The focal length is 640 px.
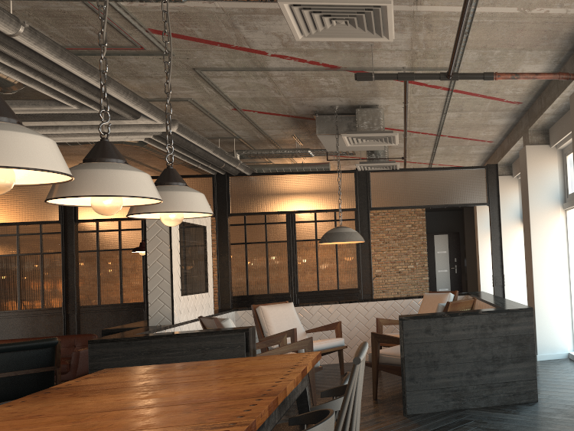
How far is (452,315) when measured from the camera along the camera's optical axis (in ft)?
17.5

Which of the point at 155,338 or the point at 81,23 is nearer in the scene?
the point at 81,23

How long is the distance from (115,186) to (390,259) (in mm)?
12116

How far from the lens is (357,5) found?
373 cm

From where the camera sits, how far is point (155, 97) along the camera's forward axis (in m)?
7.35

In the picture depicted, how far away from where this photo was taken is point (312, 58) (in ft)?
19.2

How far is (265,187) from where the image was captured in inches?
394

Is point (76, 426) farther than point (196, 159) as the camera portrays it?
No

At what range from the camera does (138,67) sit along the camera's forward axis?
634 centimetres

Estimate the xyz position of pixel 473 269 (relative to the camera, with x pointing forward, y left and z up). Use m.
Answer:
(15.52, -4.45, -1.34)

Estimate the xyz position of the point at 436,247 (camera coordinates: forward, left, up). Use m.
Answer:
(16.62, -3.75, -0.84)

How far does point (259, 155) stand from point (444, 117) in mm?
2721

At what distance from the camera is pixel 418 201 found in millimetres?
9612

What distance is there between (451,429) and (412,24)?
10.2 feet

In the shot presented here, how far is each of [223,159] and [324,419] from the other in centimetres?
654

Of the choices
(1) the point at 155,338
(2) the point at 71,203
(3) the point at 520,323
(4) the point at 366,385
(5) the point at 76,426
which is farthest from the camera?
(4) the point at 366,385

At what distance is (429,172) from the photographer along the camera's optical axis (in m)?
9.62

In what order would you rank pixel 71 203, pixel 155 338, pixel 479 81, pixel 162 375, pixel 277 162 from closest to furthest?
pixel 71 203
pixel 162 375
pixel 155 338
pixel 479 81
pixel 277 162

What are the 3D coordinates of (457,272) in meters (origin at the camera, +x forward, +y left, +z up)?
(16.48, -4.28, -1.51)

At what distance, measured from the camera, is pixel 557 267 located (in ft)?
23.9

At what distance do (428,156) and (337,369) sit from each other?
4.20 m

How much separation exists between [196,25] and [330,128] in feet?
9.45
